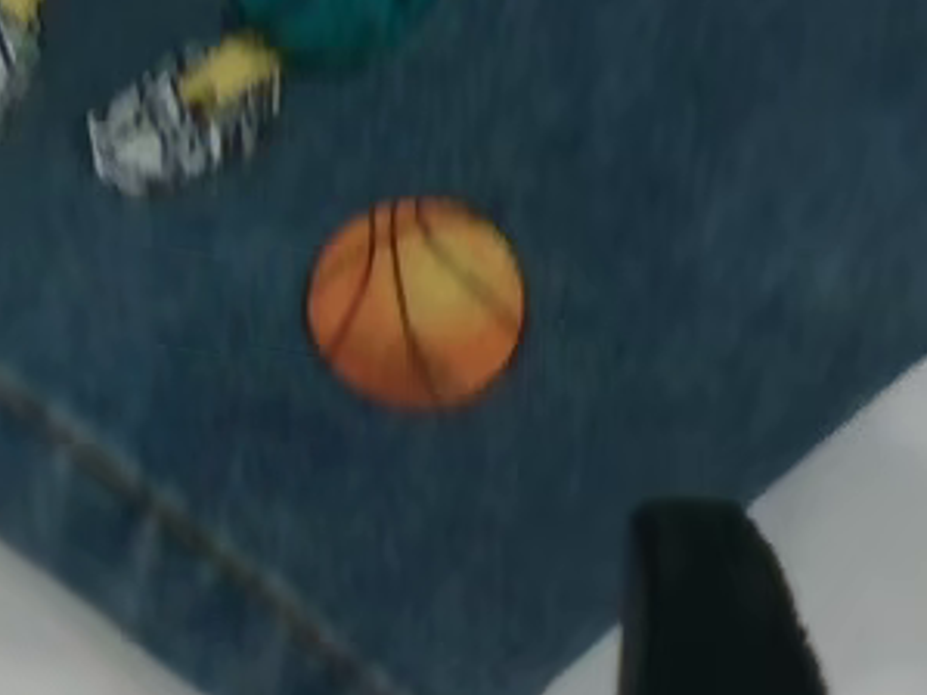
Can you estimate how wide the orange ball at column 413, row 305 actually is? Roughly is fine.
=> roughly 0.03 meters
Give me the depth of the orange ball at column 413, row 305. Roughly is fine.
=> roughly 0.25 meters
